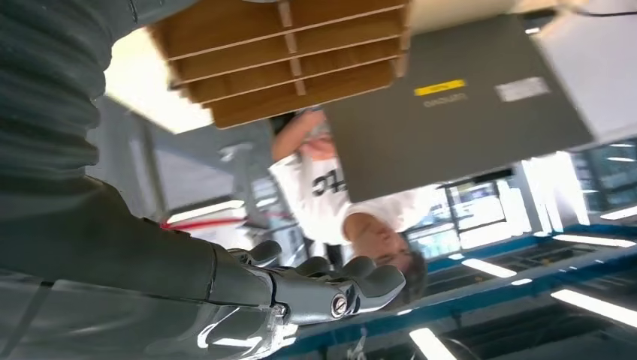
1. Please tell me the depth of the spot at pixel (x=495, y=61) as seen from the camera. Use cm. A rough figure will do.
Approximately 50 centimeters.
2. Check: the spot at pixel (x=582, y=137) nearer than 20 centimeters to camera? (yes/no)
No.
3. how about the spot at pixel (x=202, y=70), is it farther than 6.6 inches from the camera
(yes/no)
Yes.
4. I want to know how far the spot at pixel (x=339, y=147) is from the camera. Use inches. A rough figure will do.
18 inches.
